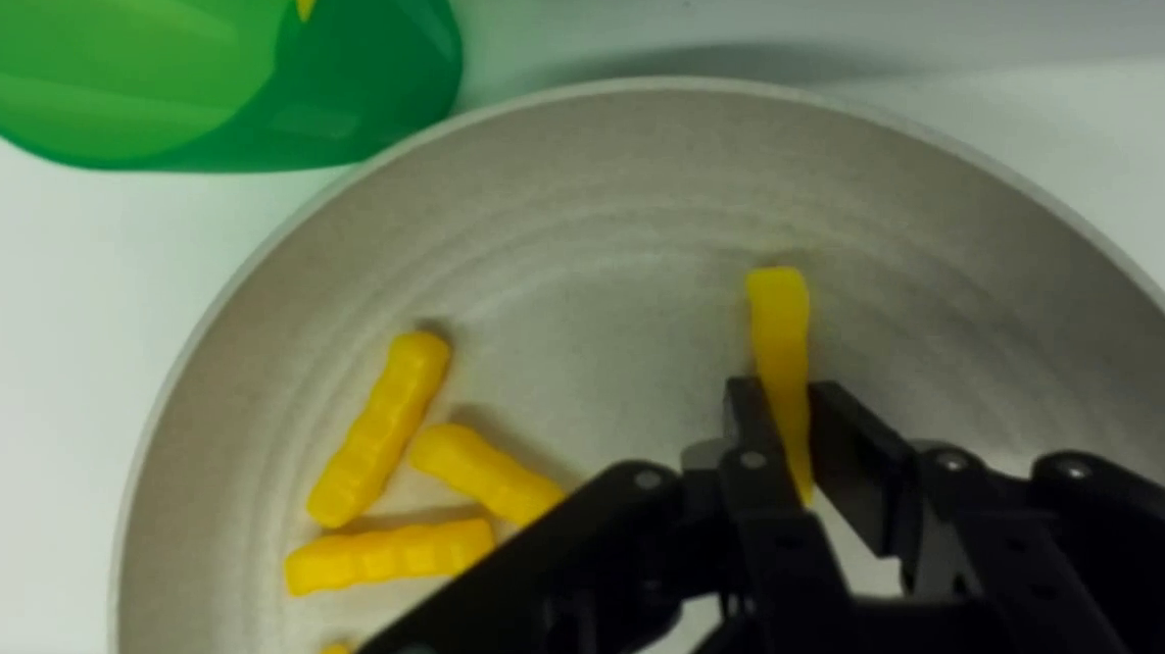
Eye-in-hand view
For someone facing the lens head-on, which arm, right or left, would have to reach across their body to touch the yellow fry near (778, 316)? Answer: right
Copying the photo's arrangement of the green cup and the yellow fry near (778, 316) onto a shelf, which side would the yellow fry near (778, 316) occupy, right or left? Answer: right
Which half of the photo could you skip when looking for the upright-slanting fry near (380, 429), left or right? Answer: right
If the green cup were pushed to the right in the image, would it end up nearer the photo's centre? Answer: yes
